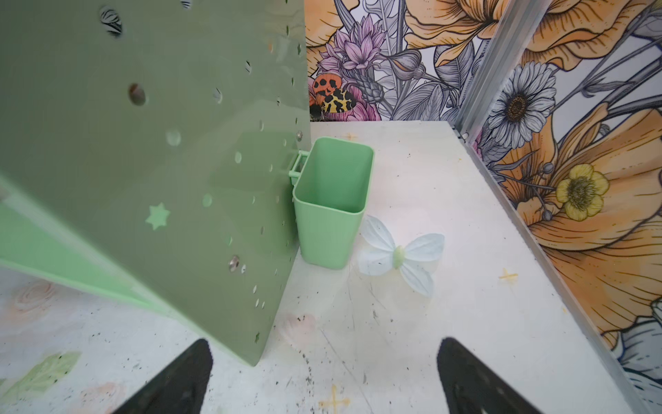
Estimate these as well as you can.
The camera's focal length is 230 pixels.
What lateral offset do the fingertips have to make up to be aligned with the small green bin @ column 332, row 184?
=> Right by 1.3 cm.
